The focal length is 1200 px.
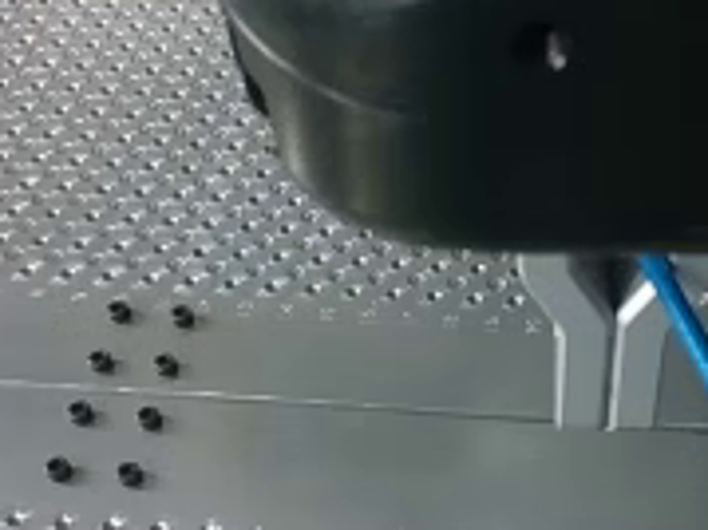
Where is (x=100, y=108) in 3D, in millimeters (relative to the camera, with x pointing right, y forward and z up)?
(-139, 705, 86)

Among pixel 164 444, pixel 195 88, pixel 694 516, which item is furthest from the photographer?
pixel 195 88

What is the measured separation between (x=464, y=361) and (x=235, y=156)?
0.19 m

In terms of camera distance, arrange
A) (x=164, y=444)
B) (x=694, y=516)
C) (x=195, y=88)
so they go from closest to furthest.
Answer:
(x=694, y=516) < (x=164, y=444) < (x=195, y=88)

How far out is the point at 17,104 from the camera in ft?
2.33

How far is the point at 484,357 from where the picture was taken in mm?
558

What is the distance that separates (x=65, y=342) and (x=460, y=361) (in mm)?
185

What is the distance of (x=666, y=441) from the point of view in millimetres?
517

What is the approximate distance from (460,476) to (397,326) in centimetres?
9.2

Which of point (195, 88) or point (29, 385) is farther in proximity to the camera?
point (195, 88)

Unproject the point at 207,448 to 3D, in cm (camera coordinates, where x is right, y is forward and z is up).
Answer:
(-6.4, 53.6, -8.1)

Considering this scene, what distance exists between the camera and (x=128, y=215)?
0.64 m

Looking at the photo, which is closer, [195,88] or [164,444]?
[164,444]

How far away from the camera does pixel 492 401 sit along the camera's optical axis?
54.1 cm

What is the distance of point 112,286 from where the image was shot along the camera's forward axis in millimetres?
609

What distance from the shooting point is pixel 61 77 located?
0.73m

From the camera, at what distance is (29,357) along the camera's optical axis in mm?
581

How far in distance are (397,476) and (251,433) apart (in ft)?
0.23

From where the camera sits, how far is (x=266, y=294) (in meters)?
0.60

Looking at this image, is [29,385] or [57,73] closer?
[29,385]

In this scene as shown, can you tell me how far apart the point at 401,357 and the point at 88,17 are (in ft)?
1.09

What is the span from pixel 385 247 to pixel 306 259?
0.04m

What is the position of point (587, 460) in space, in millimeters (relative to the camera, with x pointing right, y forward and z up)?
(101, 514, -85)
